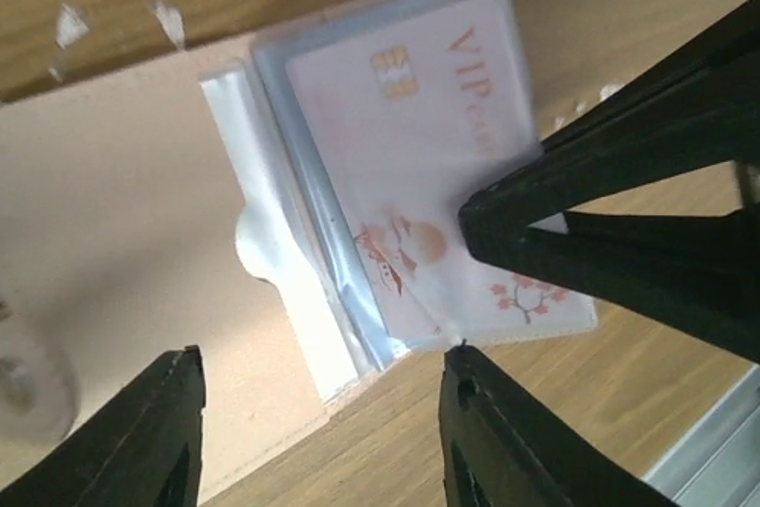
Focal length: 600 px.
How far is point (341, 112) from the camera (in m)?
0.15
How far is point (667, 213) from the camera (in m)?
0.24
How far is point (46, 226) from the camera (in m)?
0.14
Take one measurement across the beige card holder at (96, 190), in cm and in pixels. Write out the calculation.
True span ≈ 10.8 cm
Opposite edges: (153, 59), (270, 456)
Apparent span = √((270 - 153)² + (456 - 59)²) = 414 px
